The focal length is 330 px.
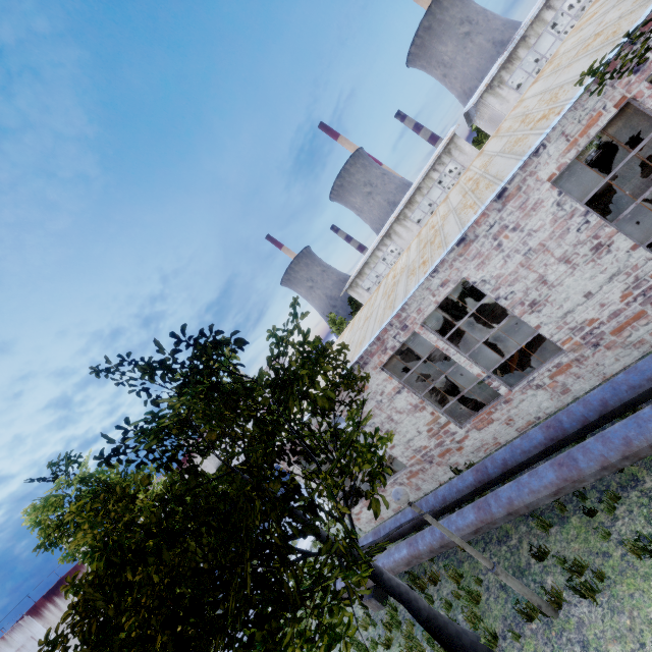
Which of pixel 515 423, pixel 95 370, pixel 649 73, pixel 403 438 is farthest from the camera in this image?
pixel 403 438

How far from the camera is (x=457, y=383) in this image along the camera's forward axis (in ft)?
43.1

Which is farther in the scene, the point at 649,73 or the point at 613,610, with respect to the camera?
the point at 649,73

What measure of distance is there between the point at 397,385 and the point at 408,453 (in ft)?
9.11

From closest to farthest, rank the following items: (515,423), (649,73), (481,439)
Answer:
1. (649,73)
2. (515,423)
3. (481,439)

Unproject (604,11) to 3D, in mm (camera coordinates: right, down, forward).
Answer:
(6644, -7494, 7773)

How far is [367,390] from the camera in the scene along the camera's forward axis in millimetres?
10719

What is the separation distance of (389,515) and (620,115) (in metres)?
20.2

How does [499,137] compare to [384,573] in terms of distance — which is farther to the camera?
[499,137]

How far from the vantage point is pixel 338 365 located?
8.31 meters

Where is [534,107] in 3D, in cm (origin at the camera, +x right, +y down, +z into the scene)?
(542, -568, 848)

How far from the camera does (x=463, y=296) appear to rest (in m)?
20.1

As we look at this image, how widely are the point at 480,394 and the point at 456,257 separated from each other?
272 inches

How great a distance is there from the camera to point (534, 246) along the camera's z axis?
292 inches

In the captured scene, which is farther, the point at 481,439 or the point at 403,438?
the point at 403,438

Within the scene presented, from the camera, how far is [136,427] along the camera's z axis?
18.3 ft

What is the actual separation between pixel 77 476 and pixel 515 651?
537 inches

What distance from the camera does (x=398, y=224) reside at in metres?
29.5

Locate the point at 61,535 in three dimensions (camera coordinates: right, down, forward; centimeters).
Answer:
(-963, 763, 1188)

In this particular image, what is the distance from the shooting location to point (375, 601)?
9641mm

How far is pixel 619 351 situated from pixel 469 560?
245 inches

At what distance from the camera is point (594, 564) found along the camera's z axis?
567 cm

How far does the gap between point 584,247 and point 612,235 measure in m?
0.50
